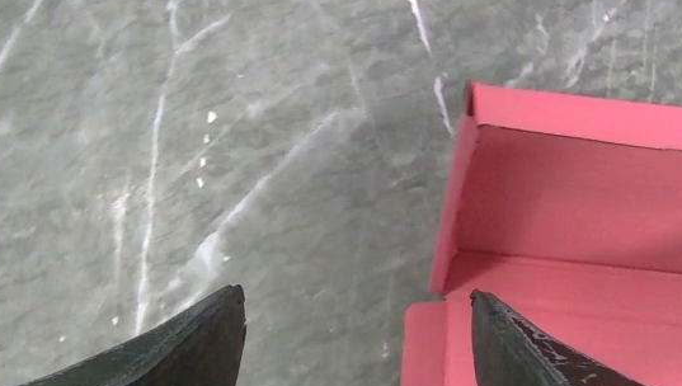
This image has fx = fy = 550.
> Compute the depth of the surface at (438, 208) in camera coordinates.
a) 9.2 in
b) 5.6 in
a) 9.2 in
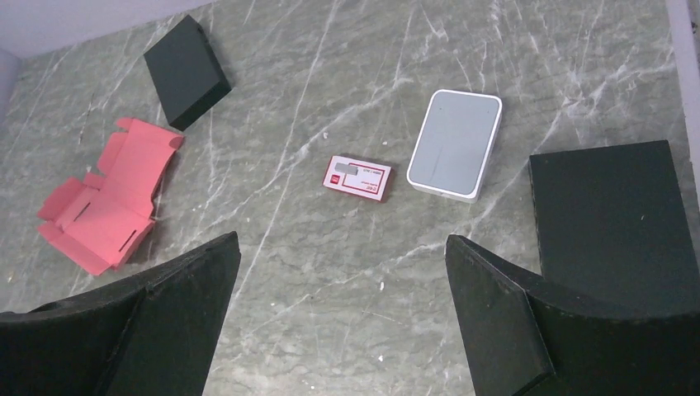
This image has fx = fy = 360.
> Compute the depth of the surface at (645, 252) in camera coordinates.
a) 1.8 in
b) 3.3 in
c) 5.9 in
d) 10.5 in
d) 10.5 in
